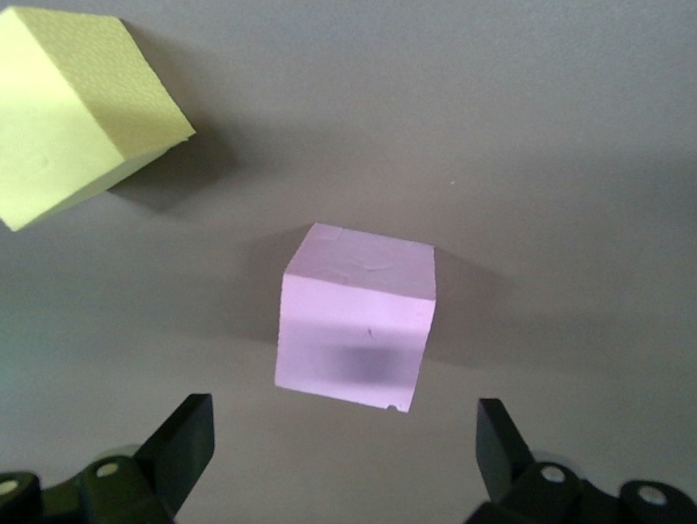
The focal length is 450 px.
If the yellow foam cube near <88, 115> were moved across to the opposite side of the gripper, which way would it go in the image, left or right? right
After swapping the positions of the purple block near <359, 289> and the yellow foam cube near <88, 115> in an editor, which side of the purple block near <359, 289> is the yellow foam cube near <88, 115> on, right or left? right
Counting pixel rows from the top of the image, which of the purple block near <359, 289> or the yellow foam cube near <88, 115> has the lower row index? the yellow foam cube
